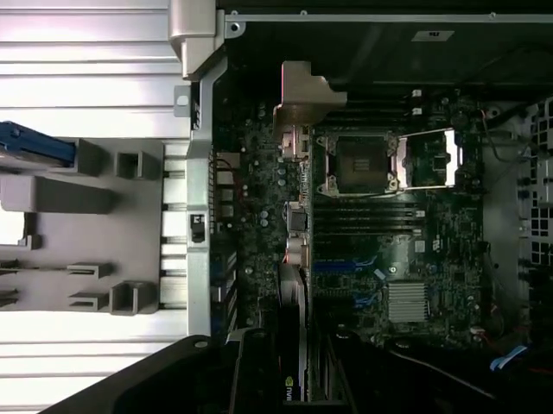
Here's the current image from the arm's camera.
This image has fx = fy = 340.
What's the spatial distance between the gpu @ (294, 292) and the point at (112, 328)? [cm] Digits only.
=> 34.6
Give me the range from the camera to the point at (401, 246). [cm] Digits only.
=> 39.1
what depth is the gpu @ (294, 292) at
[cm] Digits only.
=> 14.5
Where along the depth axis is the point at (112, 328), counting from the camera? [cm] Digits only.
=> 40.5
What's the distance from my viewpoint to the point at (518, 137)? [cm] Digits only.
=> 40.6
